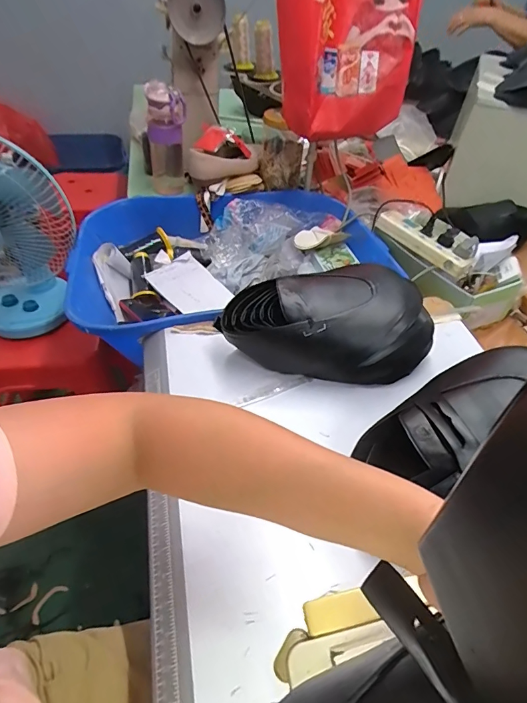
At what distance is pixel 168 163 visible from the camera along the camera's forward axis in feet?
3.27

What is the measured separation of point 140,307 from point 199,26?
0.56 metres

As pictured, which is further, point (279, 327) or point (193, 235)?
point (193, 235)

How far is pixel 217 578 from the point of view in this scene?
0.41 m

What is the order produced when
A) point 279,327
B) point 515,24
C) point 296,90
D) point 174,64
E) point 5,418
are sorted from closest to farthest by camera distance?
point 5,418 → point 279,327 → point 296,90 → point 174,64 → point 515,24

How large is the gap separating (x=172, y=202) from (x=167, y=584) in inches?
31.81

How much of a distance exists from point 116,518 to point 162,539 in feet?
2.66

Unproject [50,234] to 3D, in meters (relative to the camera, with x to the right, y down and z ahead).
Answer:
(-0.438, -0.240, 0.861)

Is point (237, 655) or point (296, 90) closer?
point (237, 655)

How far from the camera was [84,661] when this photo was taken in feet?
1.50

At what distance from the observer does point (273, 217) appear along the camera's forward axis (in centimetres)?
98.2

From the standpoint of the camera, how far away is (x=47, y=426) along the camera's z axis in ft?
0.89

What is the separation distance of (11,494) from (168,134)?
0.87 meters

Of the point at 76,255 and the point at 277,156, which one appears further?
the point at 277,156

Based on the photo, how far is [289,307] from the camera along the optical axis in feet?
1.79

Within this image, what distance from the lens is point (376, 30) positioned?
2.527ft

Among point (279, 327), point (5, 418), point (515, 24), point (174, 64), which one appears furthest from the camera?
point (515, 24)

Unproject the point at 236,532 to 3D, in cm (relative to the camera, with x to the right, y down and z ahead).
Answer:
(-2.8, 19.0, 44.0)

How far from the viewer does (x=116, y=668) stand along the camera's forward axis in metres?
0.46

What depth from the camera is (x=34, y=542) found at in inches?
43.14

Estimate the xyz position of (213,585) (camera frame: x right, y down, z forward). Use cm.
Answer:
(-4.8, 22.8, 40.8)

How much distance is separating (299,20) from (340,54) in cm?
11.2

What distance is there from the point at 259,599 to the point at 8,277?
2.920 feet
